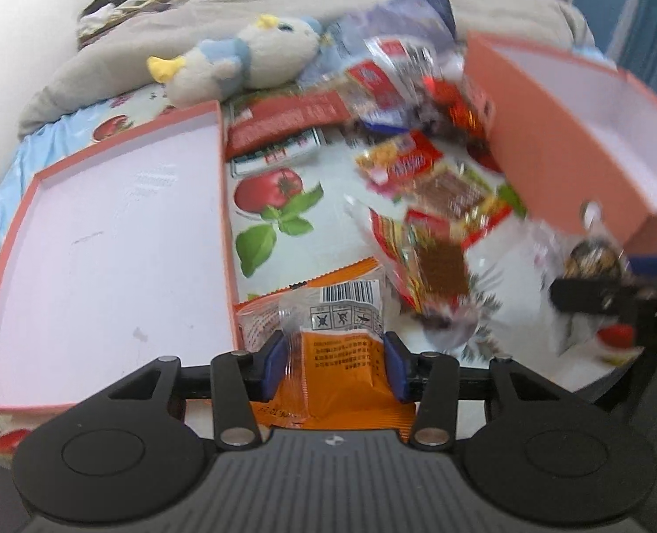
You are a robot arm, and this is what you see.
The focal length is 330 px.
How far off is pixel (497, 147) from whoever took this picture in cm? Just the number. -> 31.1
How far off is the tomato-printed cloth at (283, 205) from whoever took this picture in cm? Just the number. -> 29.7
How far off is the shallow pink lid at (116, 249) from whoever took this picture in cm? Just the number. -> 27.7
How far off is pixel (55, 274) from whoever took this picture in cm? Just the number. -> 26.2
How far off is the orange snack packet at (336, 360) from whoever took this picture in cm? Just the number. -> 13.4
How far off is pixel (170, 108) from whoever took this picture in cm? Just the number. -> 42.7
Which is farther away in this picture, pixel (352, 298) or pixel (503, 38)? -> pixel (503, 38)
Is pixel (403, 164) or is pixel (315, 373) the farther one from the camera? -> pixel (403, 164)
